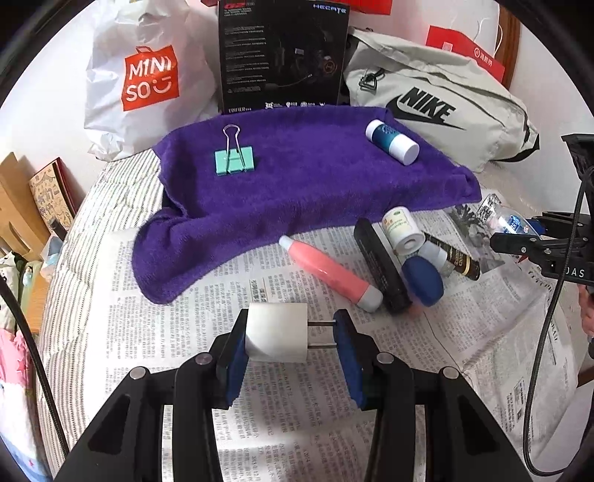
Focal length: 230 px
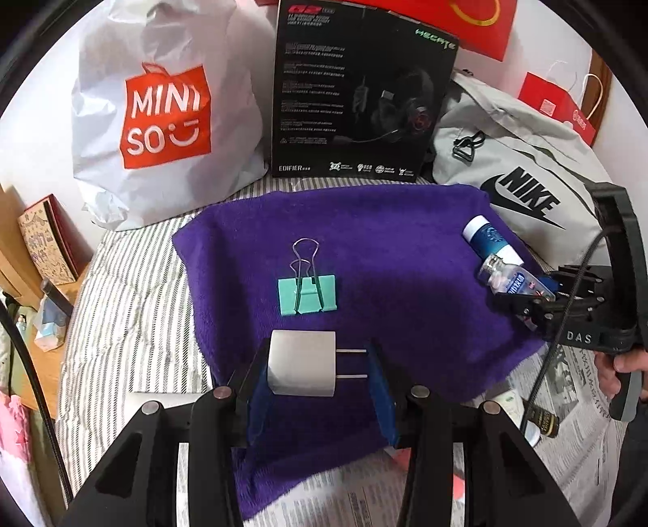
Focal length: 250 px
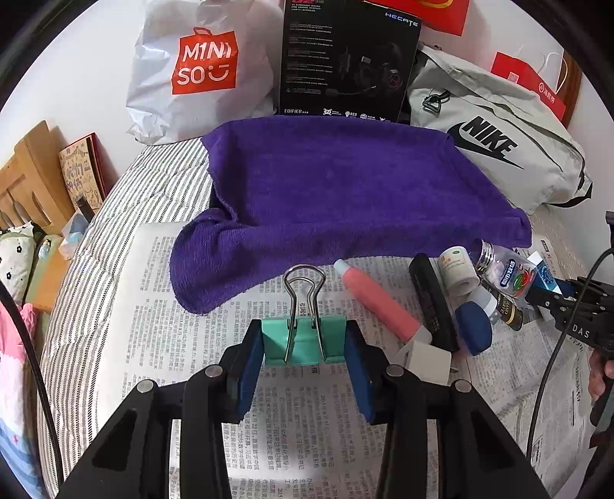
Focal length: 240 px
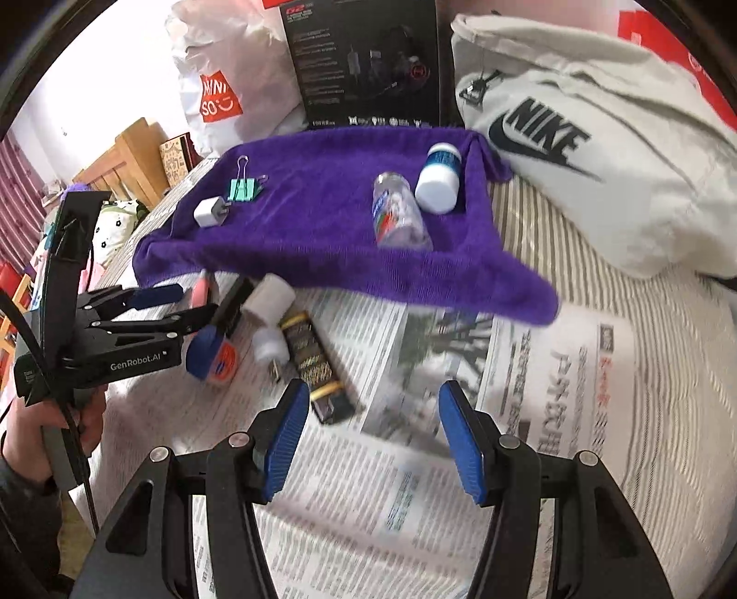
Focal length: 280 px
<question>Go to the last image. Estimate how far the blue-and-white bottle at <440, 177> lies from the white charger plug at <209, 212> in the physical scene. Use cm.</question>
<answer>Just about 23.0cm.</answer>
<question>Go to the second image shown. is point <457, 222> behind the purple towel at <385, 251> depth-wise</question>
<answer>Yes.</answer>
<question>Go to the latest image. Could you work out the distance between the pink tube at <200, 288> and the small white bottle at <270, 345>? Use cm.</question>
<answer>It's about 11.1cm.</answer>
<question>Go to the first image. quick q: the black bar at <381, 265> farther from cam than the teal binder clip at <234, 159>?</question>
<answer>No.</answer>
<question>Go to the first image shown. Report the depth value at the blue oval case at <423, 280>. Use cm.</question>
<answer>Around 12.8cm.</answer>
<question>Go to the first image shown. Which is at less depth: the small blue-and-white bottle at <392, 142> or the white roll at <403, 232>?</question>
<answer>The white roll is closer.</answer>
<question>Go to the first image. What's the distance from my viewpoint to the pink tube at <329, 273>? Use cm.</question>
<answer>The camera is 15.6cm from the pink tube at <329, 273>.</answer>
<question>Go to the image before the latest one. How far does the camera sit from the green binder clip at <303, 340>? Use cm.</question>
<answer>It's 11.1cm away.</answer>
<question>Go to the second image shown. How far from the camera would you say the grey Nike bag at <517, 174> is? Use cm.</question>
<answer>Roughly 23.1cm.</answer>
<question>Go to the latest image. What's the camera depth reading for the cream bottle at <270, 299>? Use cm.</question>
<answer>Its depth is about 17.8cm.</answer>
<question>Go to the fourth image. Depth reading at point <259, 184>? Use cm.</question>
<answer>28.0cm.</answer>
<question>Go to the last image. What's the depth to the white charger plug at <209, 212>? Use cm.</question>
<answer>Somewhere near 24.8cm.</answer>
